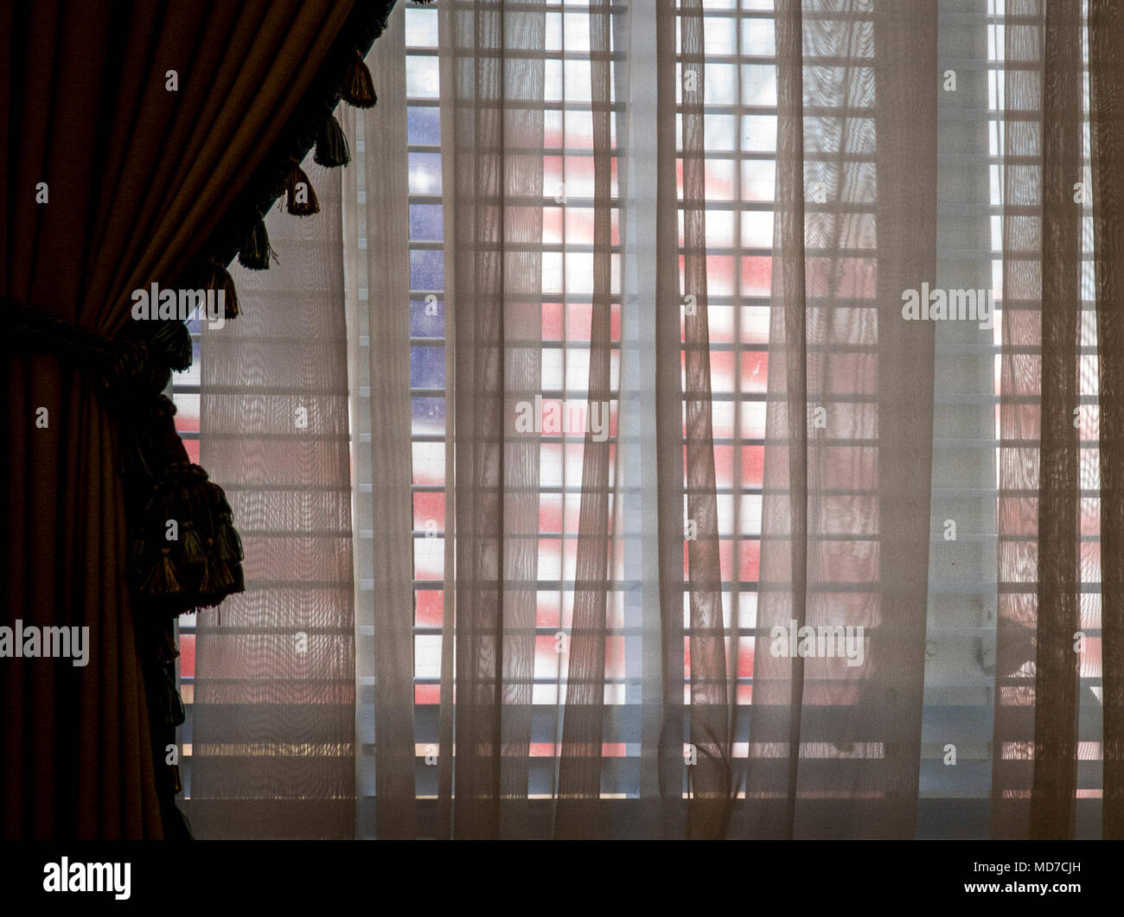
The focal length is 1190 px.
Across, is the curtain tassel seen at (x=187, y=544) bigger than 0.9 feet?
No
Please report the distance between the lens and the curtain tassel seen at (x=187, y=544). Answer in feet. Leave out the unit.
4.2
